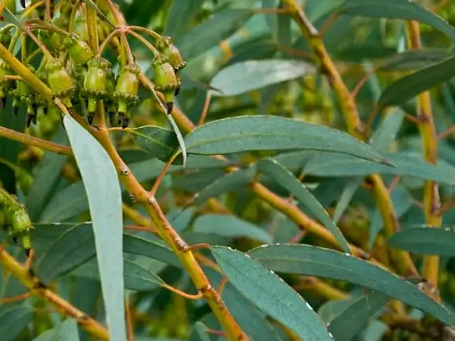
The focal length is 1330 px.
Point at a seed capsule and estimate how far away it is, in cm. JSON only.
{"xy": [126, 91], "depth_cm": 49.6}
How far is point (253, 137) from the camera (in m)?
0.56
